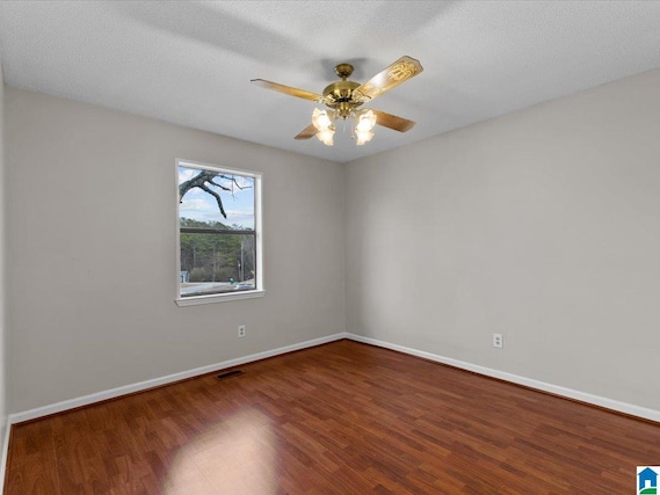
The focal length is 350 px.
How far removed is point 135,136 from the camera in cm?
325

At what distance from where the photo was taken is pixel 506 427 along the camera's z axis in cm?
243

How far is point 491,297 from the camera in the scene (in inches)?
134

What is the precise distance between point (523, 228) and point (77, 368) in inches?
159

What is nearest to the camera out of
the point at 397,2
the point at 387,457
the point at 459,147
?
the point at 397,2

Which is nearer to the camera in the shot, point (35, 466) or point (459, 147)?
point (35, 466)

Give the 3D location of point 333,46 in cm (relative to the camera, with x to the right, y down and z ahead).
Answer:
(2, -125, 218)

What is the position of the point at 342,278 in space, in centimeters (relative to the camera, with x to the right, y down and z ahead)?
(19, 45, 502)

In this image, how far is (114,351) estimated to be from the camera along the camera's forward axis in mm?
3117

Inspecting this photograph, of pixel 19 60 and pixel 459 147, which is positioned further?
pixel 459 147

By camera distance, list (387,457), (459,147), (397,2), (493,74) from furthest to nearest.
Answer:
(459,147) > (493,74) > (387,457) > (397,2)

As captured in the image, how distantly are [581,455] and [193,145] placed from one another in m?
4.03

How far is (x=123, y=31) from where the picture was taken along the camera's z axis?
2063 millimetres

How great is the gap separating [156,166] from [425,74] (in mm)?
2544

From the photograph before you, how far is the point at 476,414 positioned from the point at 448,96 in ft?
8.37

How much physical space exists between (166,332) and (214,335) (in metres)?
0.49

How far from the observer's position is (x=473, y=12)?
73.5 inches

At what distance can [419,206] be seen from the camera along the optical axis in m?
4.06

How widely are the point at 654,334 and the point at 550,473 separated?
55.1 inches

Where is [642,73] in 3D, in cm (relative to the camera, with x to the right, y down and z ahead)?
(230, -128, 250)

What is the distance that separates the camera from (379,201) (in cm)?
452

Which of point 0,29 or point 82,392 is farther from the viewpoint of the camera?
point 82,392

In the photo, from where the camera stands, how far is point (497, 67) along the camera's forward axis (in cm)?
243
